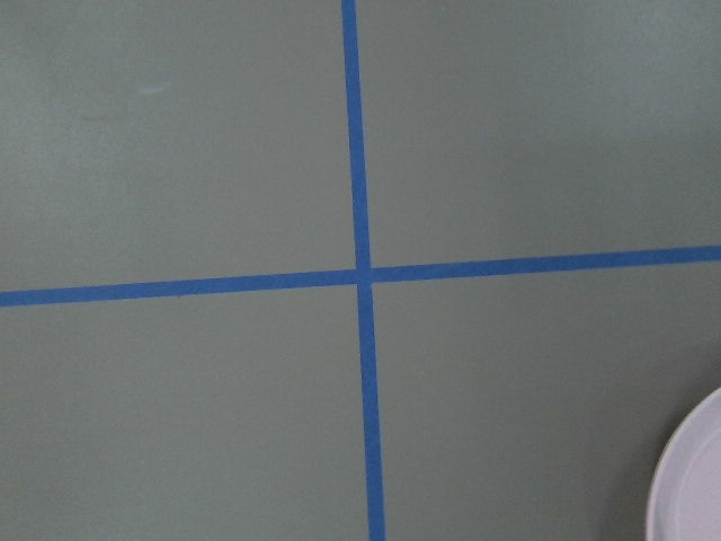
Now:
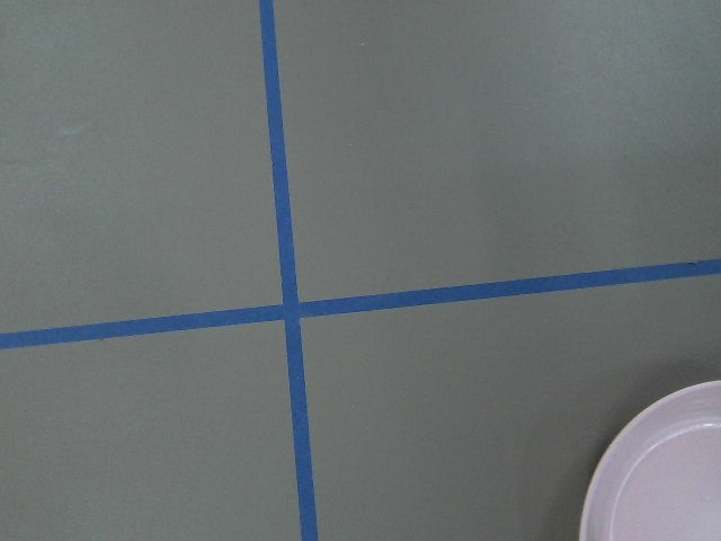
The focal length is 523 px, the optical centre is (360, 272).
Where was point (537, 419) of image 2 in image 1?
[607, 394]
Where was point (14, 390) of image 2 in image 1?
[93, 340]
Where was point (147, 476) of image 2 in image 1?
[220, 428]
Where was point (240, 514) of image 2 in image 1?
[309, 470]
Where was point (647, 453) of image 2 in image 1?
[718, 432]
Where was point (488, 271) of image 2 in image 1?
[562, 244]
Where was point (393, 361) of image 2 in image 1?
[464, 329]
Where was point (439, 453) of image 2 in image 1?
[507, 422]
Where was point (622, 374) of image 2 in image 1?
[695, 353]
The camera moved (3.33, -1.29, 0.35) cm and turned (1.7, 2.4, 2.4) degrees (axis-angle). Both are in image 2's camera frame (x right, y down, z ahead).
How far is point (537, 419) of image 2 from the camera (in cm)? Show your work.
In image 1: (607, 394)
Lens distortion: small
With the camera's turn undone = (607, 394) rotated by (-1.7, -2.4, -2.4) degrees = (587, 398)
Shift in x = 587 − 537 = 50 px
Pixels from centre = 587 − 360 = 227 px
Depth = (focal length × move right − pixels from centre × move ahead) / shift = (523 × 3.33 − 227 × 0.35) / 50 = (1741.59 − 79.45) / 50 = 1662.14 / 50 = 33.2 cm
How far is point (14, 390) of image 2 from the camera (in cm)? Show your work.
In image 1: (93, 340)
Lens distortion: small
With the camera's turn undone = (93, 340) rotated by (-1.7, -2.4, -2.4) degrees = (67, 369)
Shift in x = 67 − 14 = 53 px
Pixels from centre = 67 − 360 = -293 px
Depth = (focal length × move right − pixels from centre × move ahead) / shift = (523 × 3.33 − (-293) × 0.35) / 53 = (1741.59 − (-102.55)) / 53 = 1844.14 / 53 = 34.8 cm
